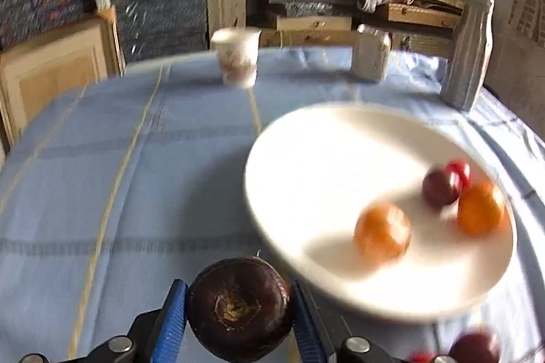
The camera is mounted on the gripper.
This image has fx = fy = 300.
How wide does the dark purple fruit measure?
Looks like 0.04 m.

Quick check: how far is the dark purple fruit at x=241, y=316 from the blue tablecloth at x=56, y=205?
Looks like 0.27 m.

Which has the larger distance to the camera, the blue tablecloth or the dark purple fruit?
The blue tablecloth is more distant.

